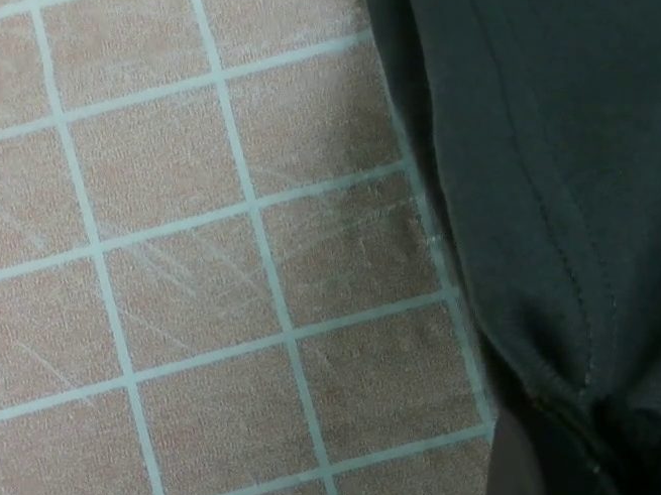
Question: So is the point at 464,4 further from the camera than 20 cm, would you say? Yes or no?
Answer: yes

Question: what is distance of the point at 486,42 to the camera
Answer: 26.4 cm

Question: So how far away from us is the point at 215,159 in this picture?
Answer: 26.7 cm

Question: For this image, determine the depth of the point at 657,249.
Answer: 25.2 cm

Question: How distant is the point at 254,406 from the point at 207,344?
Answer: 2.3 cm

